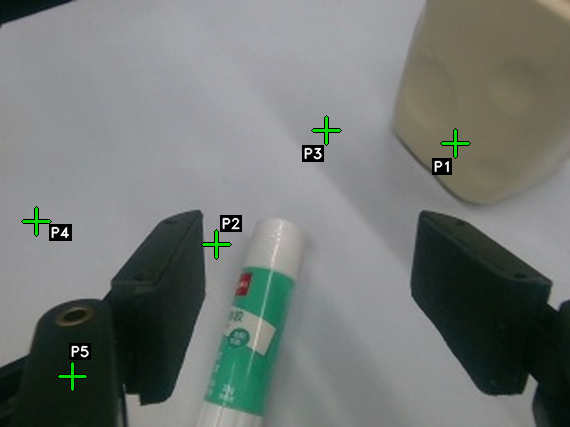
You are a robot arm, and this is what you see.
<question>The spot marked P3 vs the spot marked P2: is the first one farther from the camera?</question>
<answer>Yep</answer>
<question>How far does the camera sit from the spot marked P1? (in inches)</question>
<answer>7.4</answer>
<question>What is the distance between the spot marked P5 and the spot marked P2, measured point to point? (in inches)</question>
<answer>6.2</answer>
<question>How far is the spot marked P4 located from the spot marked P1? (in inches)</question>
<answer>9.0</answer>
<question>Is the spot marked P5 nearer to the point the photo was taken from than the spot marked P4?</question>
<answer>Yep</answer>
